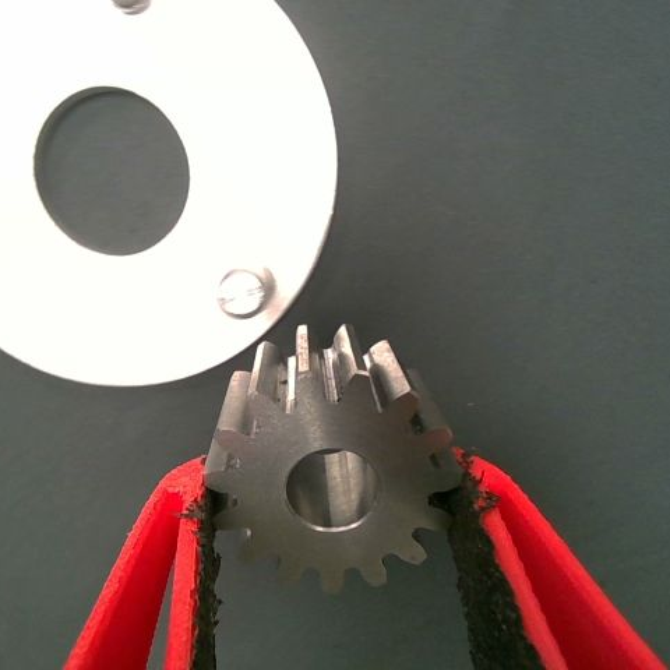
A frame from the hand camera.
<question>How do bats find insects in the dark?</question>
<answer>Most use echolocation, calling out and listening for the echoes.</answer>
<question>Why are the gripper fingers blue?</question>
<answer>They aren't blue, they're red.</answer>
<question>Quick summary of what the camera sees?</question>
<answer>A red gripper with rough black pads has a metal gear between its fingers, next to a round white plate with a hole and slotted screws, on a dark grey surface.</answer>
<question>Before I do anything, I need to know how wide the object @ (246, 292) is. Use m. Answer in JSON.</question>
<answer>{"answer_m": 0.014}</answer>
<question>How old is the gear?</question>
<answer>Can't tell its age from the photo.</answer>
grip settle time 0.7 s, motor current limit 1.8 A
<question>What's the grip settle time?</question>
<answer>0.7 s</answer>
